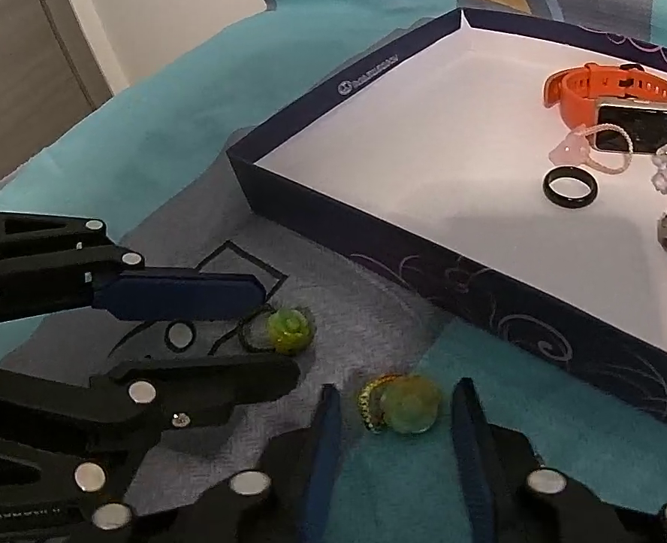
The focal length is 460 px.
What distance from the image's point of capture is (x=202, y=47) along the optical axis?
1.408 feet

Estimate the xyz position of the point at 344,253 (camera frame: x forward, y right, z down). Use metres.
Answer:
(0.169, 0.004, -0.006)

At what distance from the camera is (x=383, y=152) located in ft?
0.686

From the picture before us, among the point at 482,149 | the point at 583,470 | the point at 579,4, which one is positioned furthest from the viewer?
the point at 579,4

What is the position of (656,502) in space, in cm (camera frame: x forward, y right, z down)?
(8.6, 8.1, 6.0)

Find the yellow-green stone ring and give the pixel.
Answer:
(402,403)

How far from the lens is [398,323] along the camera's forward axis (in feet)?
0.484

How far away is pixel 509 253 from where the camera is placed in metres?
0.152

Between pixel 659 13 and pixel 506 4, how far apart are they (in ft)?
0.418

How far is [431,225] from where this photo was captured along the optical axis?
0.559 ft

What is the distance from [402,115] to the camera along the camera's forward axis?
0.746 feet

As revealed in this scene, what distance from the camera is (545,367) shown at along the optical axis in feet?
0.402

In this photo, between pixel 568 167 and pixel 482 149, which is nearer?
pixel 568 167

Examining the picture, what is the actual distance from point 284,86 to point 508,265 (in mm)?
213

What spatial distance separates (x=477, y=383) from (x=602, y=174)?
0.107 metres

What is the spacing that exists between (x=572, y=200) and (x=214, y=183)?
0.172 meters

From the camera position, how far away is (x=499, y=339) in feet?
0.437
